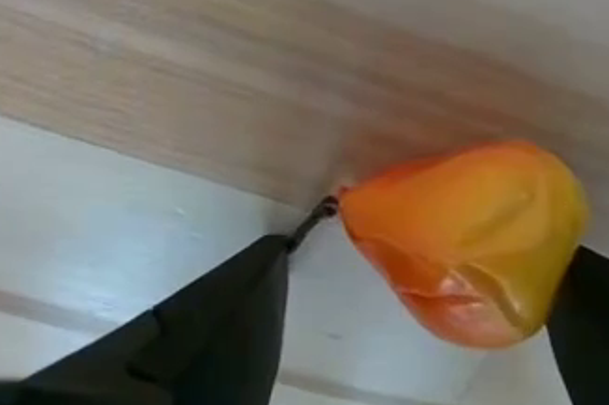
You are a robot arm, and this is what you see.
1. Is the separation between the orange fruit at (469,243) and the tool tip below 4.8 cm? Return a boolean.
true
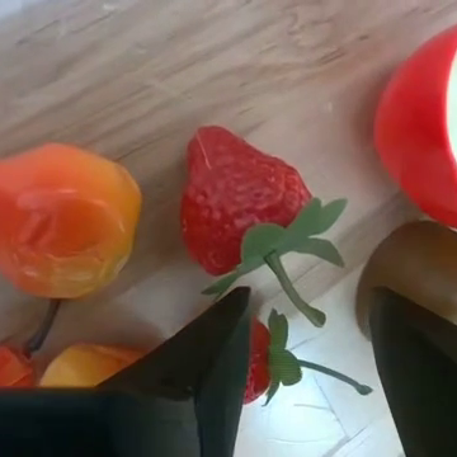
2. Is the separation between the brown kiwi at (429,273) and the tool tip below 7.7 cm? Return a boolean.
true
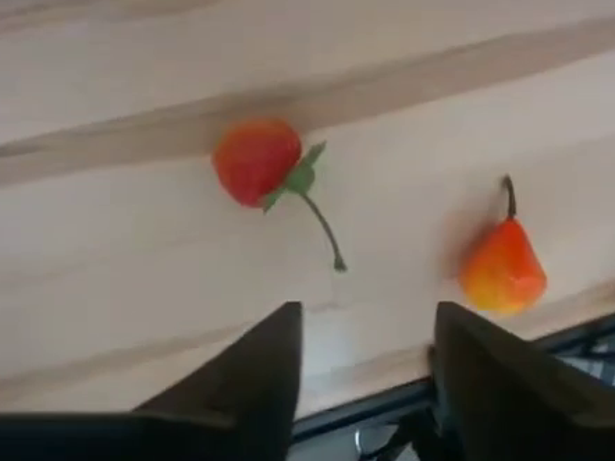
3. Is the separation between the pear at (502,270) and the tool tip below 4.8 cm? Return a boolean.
false
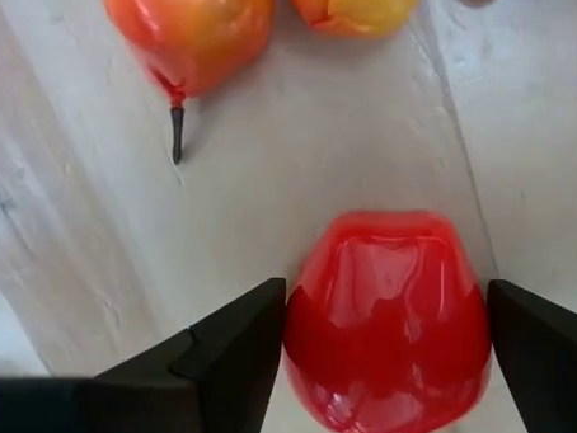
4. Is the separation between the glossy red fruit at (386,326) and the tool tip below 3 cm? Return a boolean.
true
